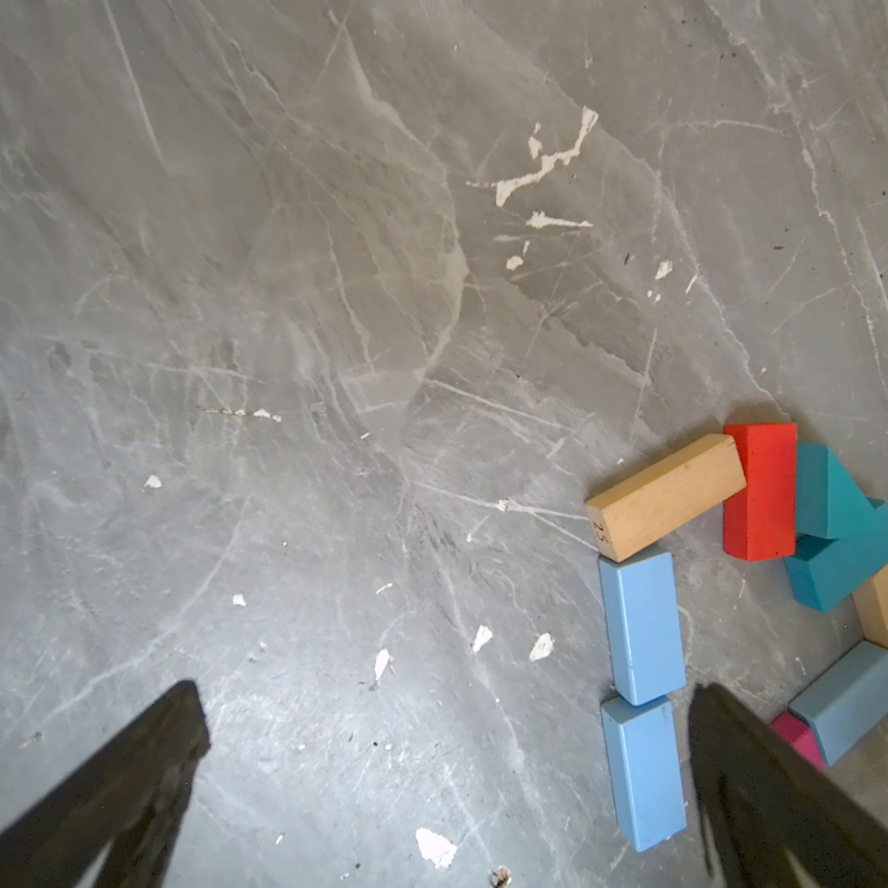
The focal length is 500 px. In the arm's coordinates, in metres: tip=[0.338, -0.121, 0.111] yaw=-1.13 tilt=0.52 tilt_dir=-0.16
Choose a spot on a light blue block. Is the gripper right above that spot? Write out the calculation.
Light blue block: at (847, 707)
Going straight down, the gripper lands at: (357, 562)
Gap right in the picture ≈ 0.250 m
Gap up in the picture ≈ -0.090 m
Picture right, in the arm's axes = (cos(yaw), sin(yaw)) = (cos(-1.13), sin(-1.13)) = (0.427, -0.904)
Picture up, in the arm's axes = (-sin(yaw), cos(yaw)) = (0.904, 0.427)
Move = gap right × picture right + gap up × picture up = 0.250 × (0.427, -0.904) + (-0.090) × (0.904, 0.427) = (0.025, -0.264) m
Goal = tip + move = (0.338, -0.121) + (0.025, -0.264) = (0.363, -0.385) m
Length of the move = √(0.025² + (-0.264)²) = 0.265 m
Lined up (within 0.02 m)? 0.265 ≥ 0.02, so no
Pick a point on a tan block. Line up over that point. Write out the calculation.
Tan block: at (666, 496)
Going straight down, the gripper lands at: (357, 562)
Gap right in the picture ≈ 0.133 m
Gap up in the picture ≈ 0.019 m
Picture right, in the arm's axes = (cos(yaw), sin(yaw)) = (cos(-1.13), sin(-1.13)) = (0.427, -0.904)
Picture up, in the arm's axes = (-sin(yaw), cos(yaw)) = (0.904, 0.427)
Move = gap right × picture right + gap up × picture up = 0.133 × (0.427, -0.904) + 0.019 × (0.904, 0.427) = (0.074, -0.112) m
Goal = tip + move = (0.338, -0.121) + (0.074, -0.112) = (0.412, -0.233) m
Length of the move = √(0.074² + (-0.112)²) = 0.134 m
Lined up before moving (within 0.02 m)? 0.134 ≥ 0.02, so no
